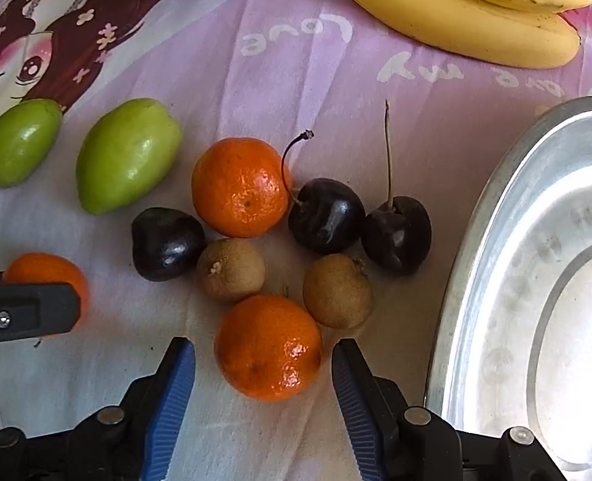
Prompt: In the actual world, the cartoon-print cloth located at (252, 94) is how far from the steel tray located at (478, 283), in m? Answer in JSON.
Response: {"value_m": 0.121}

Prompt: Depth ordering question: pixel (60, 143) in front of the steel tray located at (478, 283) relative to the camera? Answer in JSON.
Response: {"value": false}

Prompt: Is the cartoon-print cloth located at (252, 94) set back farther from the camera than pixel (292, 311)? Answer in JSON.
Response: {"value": true}

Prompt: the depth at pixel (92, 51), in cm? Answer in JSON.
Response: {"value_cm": 16.7}

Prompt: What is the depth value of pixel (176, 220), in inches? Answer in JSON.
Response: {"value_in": 5.2}

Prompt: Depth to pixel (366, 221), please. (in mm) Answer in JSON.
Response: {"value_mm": 130}

